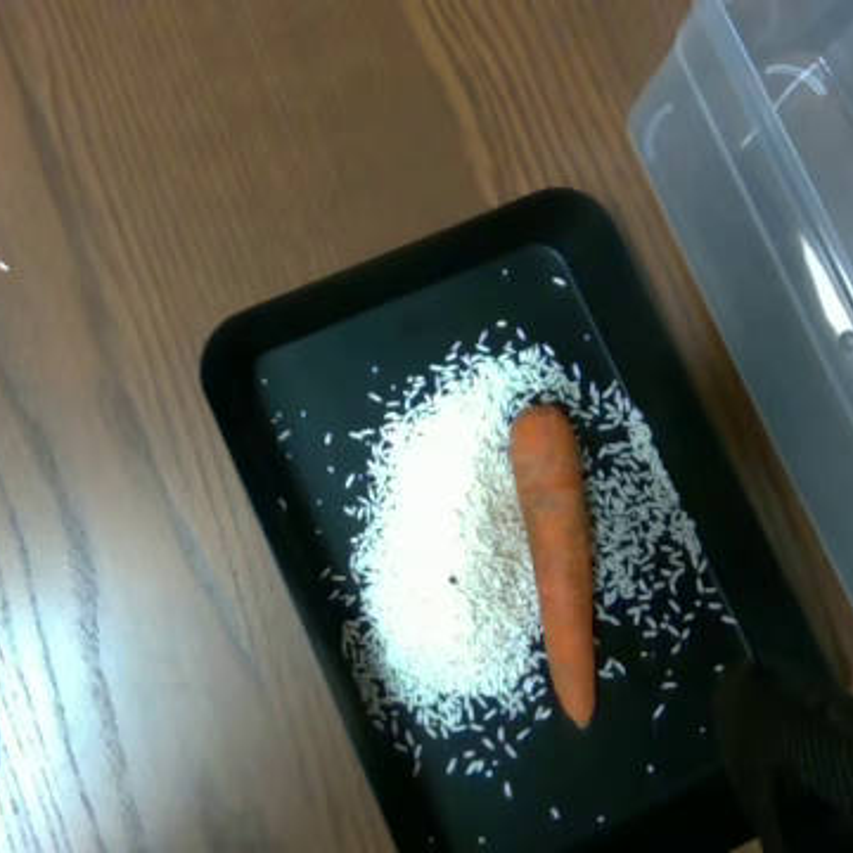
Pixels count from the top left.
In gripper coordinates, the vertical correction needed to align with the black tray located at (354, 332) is 4.5 centimetres down.
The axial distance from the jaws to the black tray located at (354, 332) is 26.6 centimetres.
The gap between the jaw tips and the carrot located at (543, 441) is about 24.7 centimetres.
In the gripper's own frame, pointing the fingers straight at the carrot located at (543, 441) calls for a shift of 8.2 centimetres right and 7.7 centimetres down.
